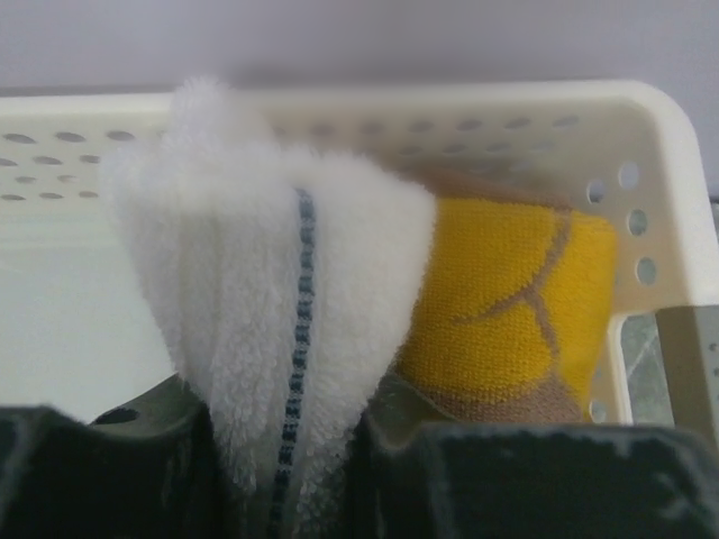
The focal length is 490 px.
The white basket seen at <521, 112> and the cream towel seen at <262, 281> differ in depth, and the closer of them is the cream towel.
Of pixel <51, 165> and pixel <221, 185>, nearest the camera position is pixel <221, 185>.
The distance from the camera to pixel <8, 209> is 17.9 centimetres.
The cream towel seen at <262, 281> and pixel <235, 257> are 0.6 centimetres apart.
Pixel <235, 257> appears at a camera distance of 7.6 centimetres.
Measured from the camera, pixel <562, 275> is 13.3 centimetres away.
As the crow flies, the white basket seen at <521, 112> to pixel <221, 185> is 9.8 centimetres.
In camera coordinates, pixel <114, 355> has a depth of 18.5 centimetres.
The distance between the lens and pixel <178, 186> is 7.6 centimetres.
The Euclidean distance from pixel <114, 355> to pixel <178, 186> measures 13.7 centimetres.
